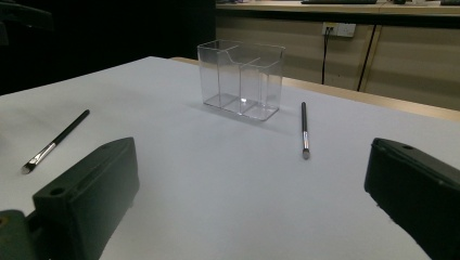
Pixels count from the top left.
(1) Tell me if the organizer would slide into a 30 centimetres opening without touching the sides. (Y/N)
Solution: Y
